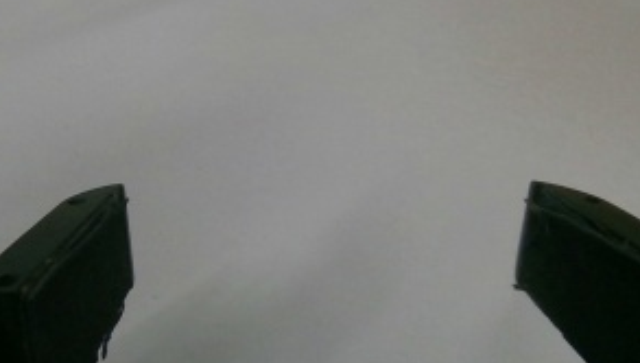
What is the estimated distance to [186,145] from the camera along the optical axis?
0.529 feet

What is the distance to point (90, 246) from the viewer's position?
74 mm

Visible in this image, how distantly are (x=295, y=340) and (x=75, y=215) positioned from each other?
0.07m

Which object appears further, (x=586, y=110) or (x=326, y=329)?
(x=586, y=110)

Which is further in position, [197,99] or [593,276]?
[197,99]

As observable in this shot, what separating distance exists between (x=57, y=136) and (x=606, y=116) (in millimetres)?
219

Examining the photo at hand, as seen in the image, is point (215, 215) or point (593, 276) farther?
point (215, 215)

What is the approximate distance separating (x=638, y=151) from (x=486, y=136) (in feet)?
0.21

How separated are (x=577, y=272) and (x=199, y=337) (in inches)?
3.50

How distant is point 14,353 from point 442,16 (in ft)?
0.76

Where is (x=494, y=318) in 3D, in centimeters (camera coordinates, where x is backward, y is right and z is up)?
(-14.5, 5.1, -4.0)

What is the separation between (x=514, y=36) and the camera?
0.24 m

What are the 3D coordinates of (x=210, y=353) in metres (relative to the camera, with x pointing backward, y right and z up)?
(-0.122, -0.029, -0.045)

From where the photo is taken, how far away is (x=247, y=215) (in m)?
0.15

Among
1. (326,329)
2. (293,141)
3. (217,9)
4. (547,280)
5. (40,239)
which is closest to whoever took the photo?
(40,239)

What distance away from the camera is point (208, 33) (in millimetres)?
199

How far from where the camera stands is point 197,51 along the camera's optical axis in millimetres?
192

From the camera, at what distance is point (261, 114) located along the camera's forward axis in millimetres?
176

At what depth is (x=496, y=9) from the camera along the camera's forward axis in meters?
0.25

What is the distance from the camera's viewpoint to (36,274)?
0.06m

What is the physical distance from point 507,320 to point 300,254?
0.210 ft

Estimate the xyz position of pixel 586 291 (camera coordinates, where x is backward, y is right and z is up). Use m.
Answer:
(-0.081, 0.043, -0.018)

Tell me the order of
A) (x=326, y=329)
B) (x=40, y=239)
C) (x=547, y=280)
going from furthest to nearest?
(x=326, y=329) > (x=547, y=280) > (x=40, y=239)
